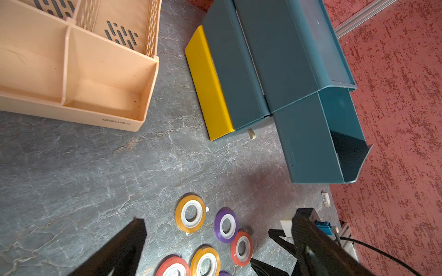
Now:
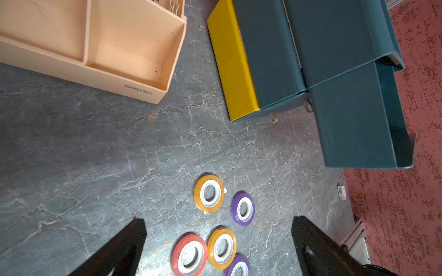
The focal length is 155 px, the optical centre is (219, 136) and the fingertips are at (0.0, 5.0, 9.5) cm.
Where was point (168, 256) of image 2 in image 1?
out of view
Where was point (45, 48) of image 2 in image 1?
[24, 92]
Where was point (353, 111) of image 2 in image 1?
[307, 134]
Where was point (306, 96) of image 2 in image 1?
[271, 119]
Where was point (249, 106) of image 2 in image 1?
[225, 127]
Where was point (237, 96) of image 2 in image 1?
[214, 119]
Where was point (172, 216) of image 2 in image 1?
[153, 240]
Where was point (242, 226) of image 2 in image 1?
[226, 243]
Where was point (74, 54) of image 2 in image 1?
[53, 95]
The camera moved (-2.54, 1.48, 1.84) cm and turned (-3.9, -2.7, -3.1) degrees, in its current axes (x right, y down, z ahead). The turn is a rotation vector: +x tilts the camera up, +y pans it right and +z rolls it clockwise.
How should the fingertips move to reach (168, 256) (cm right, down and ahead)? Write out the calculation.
Match in image 1: out of view, so can't triangulate
Depth ~ 20.8 cm
Right of the camera ~ -6.7 cm
Down from the camera ~ 15.1 cm
From the fingertips = (right, down, depth) - fingertips = (-6.7, 15.1, 20.8) - (0.0, 5.0, 9.5) = (-6.7, 10.1, 11.3) cm
Would the fingertips close on that exact spot? no
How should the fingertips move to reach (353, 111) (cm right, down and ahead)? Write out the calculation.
Match in image 1: (307, 134)
Lens distortion: small
Without the rotation = (307, 134) rotated by (3.9, 2.7, 3.1) degrees = (317, 128)
Shift in x = 317 - 353 = -36 px
Pixels from centre = 317 - 219 = 98 px
Depth = (focal length * move right - pixels from centre * move ahead) / shift = (155 * (-2.54) - 98 * 1.84) / (-36) = (-393.7 - 180.32) / (-36) = -574.02 / (-36) = 15.9 cm
Right of the camera ~ 13.8 cm
Down from the camera ~ -2.4 cm
From the fingertips = (right, down, depth) - fingertips = (13.8, -2.4, 15.9) - (0.0, 5.0, 9.5) = (13.8, -7.4, 6.4) cm
Would the fingertips close on that exact spot? no
